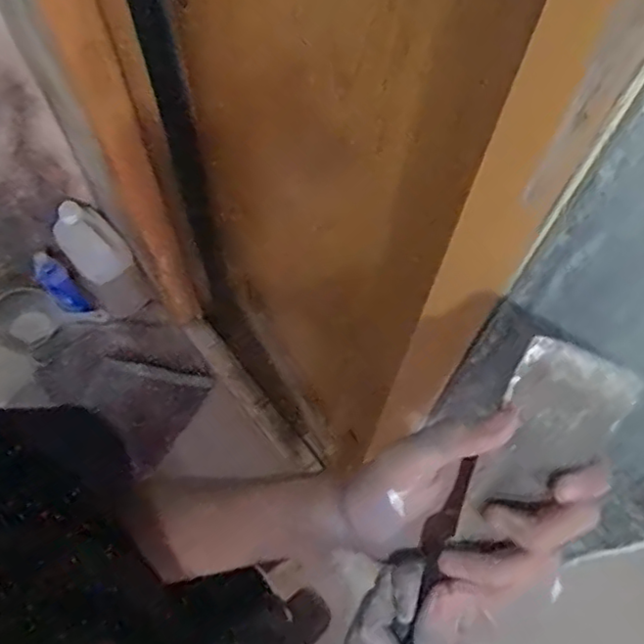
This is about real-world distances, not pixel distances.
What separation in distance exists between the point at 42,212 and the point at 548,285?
1265 millimetres

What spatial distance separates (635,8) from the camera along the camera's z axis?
180 mm

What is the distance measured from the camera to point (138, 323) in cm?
157.0

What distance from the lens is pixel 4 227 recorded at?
4.303 ft

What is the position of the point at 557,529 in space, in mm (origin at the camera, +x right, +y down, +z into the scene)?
(102, 90, 276)

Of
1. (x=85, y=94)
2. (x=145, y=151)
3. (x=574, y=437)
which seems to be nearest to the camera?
(x=574, y=437)

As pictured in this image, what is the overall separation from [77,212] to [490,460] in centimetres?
127.5

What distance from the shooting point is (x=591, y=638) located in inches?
56.78

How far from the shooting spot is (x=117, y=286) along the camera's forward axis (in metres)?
1.476

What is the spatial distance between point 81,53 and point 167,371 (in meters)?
0.721

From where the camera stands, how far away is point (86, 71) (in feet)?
3.563

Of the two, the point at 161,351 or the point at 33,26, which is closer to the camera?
the point at 33,26

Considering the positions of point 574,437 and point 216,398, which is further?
point 216,398

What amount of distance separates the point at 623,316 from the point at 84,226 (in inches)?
51.94

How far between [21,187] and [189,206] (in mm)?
328

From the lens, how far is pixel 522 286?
30.3 centimetres

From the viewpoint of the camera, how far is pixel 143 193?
1.331 meters

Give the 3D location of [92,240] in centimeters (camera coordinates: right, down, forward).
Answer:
(-50.8, -18.1, 140.8)

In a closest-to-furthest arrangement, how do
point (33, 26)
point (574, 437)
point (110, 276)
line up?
1. point (574, 437)
2. point (33, 26)
3. point (110, 276)

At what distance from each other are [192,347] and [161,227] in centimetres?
28.8

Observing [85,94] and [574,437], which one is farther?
[85,94]

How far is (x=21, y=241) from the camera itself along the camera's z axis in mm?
1353

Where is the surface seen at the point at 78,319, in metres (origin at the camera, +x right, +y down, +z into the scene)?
(-0.577, -0.006, 1.509)
